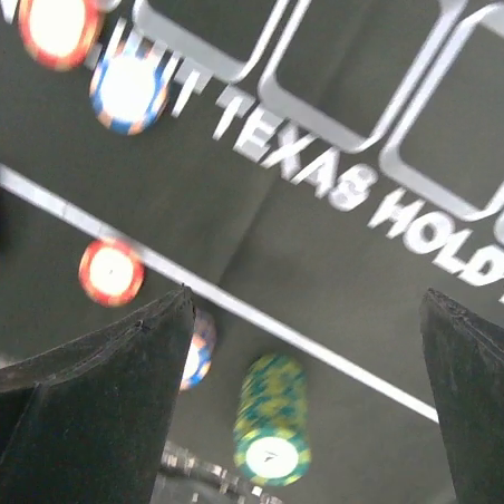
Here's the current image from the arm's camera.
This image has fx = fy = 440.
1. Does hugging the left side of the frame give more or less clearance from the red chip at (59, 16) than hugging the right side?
less
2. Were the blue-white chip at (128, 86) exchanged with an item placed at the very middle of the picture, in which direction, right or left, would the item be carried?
left
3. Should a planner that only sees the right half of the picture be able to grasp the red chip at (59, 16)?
no
